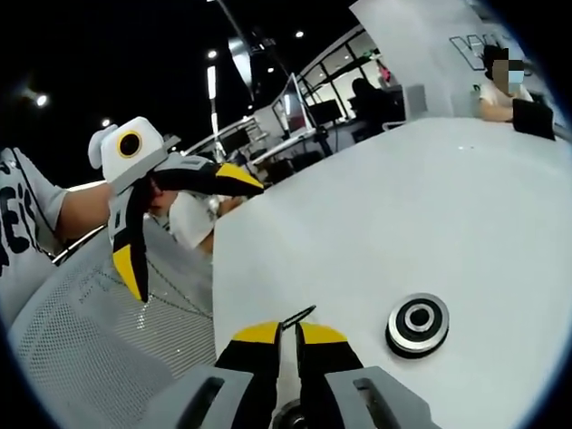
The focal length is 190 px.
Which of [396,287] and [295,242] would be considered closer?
[396,287]

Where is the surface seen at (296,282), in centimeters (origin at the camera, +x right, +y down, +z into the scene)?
(1.1, 7.2, 19.3)

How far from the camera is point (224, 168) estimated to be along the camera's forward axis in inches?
6.83

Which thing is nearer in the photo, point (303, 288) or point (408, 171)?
point (303, 288)

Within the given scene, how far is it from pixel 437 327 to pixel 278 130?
5.086m

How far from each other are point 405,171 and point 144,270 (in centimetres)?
41.1

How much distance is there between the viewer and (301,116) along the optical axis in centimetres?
67.9

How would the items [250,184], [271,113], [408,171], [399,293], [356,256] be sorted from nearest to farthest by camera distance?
[399,293]
[250,184]
[356,256]
[408,171]
[271,113]

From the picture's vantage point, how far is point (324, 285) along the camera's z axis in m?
0.174

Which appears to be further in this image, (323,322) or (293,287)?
(293,287)

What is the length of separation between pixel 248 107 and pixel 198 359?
5228 millimetres

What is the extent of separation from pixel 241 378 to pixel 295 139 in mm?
694

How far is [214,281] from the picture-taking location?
0.870 feet

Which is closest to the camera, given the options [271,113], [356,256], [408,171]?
[356,256]

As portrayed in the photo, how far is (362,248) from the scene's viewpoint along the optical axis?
19.4cm

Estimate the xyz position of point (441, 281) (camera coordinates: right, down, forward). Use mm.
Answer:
(125, 52, 110)

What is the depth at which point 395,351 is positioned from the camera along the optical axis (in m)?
0.082

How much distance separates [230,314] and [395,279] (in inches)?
6.83

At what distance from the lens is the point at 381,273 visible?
0.153 meters

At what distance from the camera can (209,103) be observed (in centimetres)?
330.8

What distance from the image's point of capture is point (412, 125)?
2.264 feet

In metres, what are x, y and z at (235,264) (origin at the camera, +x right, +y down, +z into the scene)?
(-0.079, 0.077, 0.284)

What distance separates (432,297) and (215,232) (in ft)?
1.609
